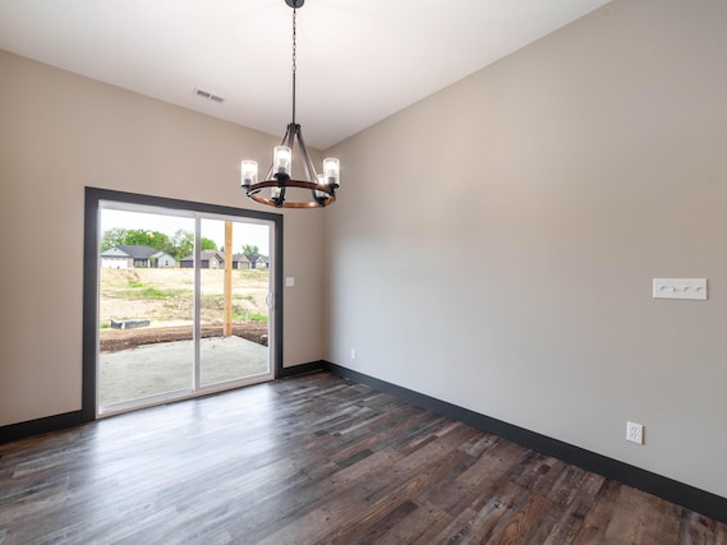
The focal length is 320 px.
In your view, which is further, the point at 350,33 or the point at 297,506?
the point at 350,33

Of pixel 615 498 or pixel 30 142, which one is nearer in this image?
pixel 615 498

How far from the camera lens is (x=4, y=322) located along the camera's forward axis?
2.52 metres

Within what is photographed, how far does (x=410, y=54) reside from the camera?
2.81 meters

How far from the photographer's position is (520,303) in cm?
276

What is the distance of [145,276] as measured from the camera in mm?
3315

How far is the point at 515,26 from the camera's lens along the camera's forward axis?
8.32ft

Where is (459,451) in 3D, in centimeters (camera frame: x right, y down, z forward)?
(75, 143, 263)

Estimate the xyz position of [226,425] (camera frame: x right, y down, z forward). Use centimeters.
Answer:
(-127, 142, 293)

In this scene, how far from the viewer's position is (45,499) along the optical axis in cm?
190

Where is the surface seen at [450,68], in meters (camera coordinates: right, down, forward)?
(0.78, -1.87, 3.01)

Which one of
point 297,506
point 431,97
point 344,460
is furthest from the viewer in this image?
point 431,97

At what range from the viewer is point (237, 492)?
2.04m

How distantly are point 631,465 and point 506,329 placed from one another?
113cm

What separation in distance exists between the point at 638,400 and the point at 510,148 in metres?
2.07

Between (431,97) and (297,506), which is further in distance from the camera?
(431,97)

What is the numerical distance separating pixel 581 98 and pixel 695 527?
2768 mm

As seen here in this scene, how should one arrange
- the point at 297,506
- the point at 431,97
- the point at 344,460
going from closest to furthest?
the point at 297,506 → the point at 344,460 → the point at 431,97

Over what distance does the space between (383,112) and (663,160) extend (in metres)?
2.59

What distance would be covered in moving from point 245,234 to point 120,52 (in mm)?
2067

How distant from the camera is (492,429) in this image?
2.92 meters

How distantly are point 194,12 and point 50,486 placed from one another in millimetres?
3414

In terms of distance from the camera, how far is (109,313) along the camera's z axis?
123 inches
